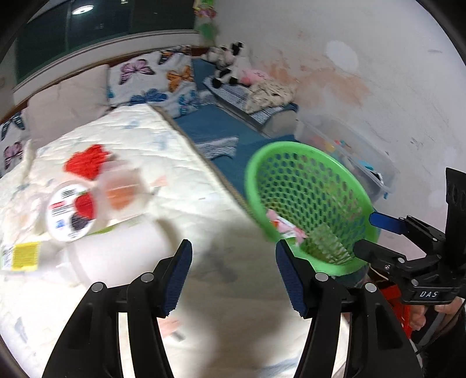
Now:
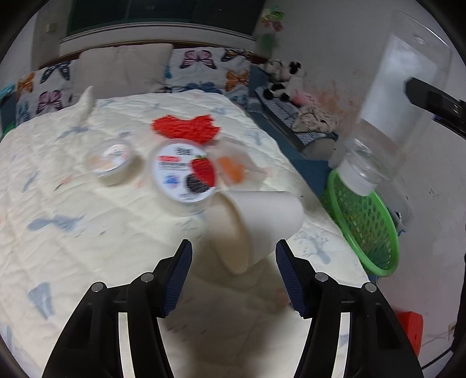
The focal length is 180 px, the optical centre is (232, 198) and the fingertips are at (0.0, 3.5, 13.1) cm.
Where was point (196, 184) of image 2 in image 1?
[77, 222]
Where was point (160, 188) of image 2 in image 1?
[54, 233]
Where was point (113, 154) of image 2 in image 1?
[34, 209]
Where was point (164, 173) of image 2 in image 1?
[55, 219]
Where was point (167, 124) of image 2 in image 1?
[70, 164]
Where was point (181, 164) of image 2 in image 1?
[66, 207]
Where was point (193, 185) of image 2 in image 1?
[76, 223]
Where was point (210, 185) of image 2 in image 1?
[89, 219]
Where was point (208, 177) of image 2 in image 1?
[88, 212]
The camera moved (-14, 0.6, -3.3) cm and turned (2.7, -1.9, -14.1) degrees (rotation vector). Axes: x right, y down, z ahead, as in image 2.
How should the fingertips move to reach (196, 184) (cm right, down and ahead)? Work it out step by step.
Same point in image 1: (77, 222)
Lens distortion: too large to triangulate
Depth by eye ≈ 18.9 cm
Right of the camera = (x - centre x) · depth / focal length = (196 - 232) · 18.9 / 180 = -3.8 cm
Down from the camera = (y - centre y) · depth / focal length = (184 - 198) · 18.9 / 180 = -1.5 cm
From the fingertips = (right, down, depth) - fingertips = (-3.8, -1.5, 18.9) - (0.0, 3.5, 13.1) = (-3.8, -5.0, 5.8) cm
Would closing now pinch that exact spot? no
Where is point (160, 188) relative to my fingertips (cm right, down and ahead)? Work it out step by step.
Same point in image 1: (54, 233)
Lens distortion: too large to triangulate
Depth by eye ≈ 16.6 cm
Right of the camera ≈ -7.1 cm
Down from the camera ≈ -1.0 cm
From the fingertips = (right, down, depth) - fingertips = (-7.1, -1.0, 16.6) - (0.0, 3.5, 13.1) = (-7.1, -4.5, 3.5) cm
Would closing now pinch that exact spot? no
